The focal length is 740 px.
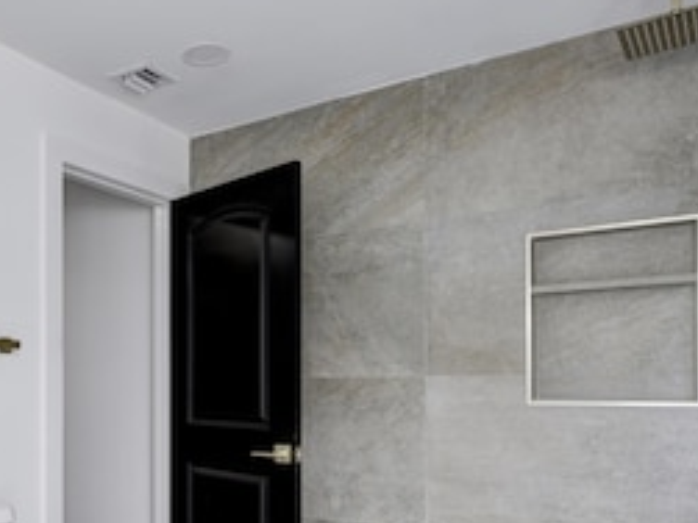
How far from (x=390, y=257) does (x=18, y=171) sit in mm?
1436

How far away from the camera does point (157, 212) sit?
3333mm

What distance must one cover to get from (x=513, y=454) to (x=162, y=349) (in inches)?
58.7

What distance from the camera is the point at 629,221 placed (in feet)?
9.06

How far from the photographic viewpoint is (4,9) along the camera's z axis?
2224 mm

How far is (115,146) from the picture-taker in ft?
9.82

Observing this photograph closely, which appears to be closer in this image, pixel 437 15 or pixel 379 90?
pixel 437 15

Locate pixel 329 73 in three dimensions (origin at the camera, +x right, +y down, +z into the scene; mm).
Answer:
(-115, -678, 2982)

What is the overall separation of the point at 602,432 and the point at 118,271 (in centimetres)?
214

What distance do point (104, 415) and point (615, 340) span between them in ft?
7.24

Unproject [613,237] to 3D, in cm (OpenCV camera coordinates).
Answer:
(80, -5, 281)

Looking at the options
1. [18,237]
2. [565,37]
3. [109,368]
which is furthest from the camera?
[109,368]

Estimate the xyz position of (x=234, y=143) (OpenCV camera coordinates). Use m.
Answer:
(-0.53, -0.52, 3.42)

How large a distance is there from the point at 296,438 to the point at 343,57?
1365 mm

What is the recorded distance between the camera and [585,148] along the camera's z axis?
2850mm

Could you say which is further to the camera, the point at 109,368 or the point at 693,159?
the point at 109,368

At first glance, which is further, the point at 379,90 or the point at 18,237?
the point at 379,90

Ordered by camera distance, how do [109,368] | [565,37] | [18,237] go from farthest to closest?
1. [109,368]
2. [565,37]
3. [18,237]

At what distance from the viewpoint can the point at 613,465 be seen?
2661mm

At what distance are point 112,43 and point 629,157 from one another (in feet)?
5.62

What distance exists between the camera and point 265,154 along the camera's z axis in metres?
3.35

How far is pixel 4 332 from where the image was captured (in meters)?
2.33

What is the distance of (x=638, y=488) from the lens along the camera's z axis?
103 inches
